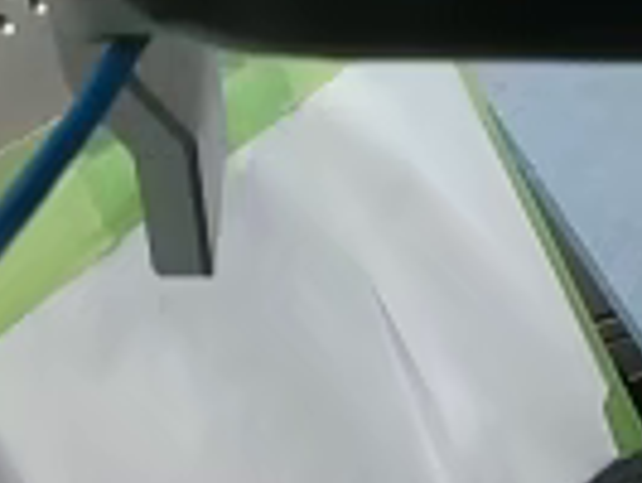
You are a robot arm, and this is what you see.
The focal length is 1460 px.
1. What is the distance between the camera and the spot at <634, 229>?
~842 millimetres
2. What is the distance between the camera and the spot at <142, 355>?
~428 millimetres
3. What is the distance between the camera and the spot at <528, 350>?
~717 millimetres
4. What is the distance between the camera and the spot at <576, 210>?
~806 millimetres
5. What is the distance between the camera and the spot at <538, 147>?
~796 millimetres
